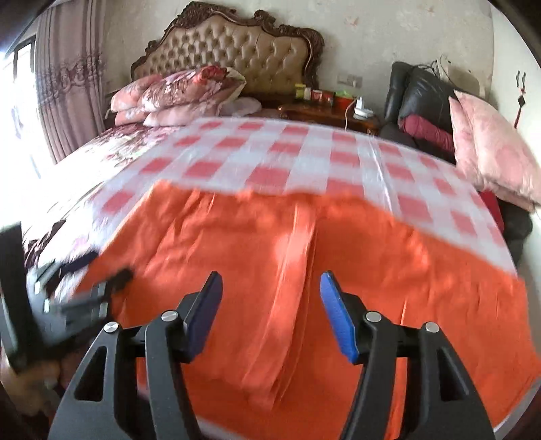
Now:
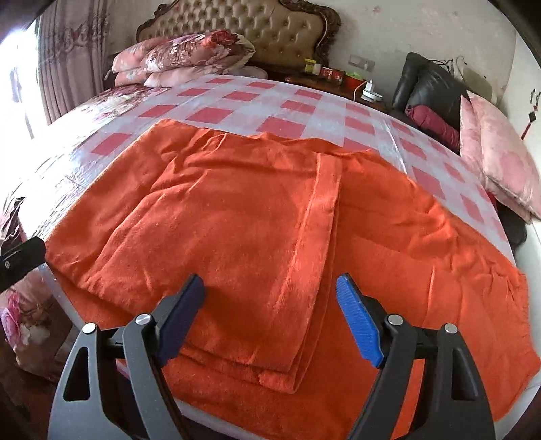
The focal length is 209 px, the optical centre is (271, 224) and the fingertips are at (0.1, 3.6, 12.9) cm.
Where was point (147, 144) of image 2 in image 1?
[149, 208]
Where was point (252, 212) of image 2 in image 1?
[240, 270]
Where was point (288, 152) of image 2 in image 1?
[269, 209]
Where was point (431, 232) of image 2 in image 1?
[408, 265]
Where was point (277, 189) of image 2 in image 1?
[260, 246]
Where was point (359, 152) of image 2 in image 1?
[337, 197]
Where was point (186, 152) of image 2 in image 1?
[183, 215]
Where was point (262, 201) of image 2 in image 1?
[247, 259]
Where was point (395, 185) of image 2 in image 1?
[372, 224]
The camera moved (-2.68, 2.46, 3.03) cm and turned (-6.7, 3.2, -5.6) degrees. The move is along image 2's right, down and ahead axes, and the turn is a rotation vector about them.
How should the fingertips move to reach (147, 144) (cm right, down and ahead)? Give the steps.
Match in image 1: (149, 208)
Lens distortion: too large to triangulate
Depth ~ 18.4 cm
Right of the camera ~ -13.4 cm
Down from the camera ~ -8.6 cm
Offset = (right, down, depth) - fingertips = (-13.4, -8.6, 18.4) - (0.1, 3.6, 12.9) = (-13.5, -12.2, 5.5) cm
Between the fingers? no
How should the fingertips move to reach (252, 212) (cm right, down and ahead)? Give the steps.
Match in image 1: (240, 270)
Lens distortion: small
With the camera's turn undone = (240, 270) rotated by (6.7, -3.2, 5.6) degrees = (225, 242)
Shift in y = 242 - 212 = 30 px
Pixels from centre = 242 - 224 = 18 px
Depth = (focal length * move down - pixels from centre * move ahead) / shift = (209 * 2.46 - 18 * 3.03) / 30 = (514.14 - 54.54) / 30 = 459.6 / 30 = 15.3 cm
Right of the camera = (x - centre x) * depth / focal length = (252 - 271) * 15.3 / 209 = -1.4 cm
Down from the camera = (y - centre y) * depth / focal length = (212 - 224) * 15.3 / 209 = -0.9 cm
Offset = (right, down, depth) - fingertips = (-1.4, -0.9, 15.3) - (0.1, 3.6, 12.9) = (-1.5, -4.5, 2.4) cm
Between the fingers? no
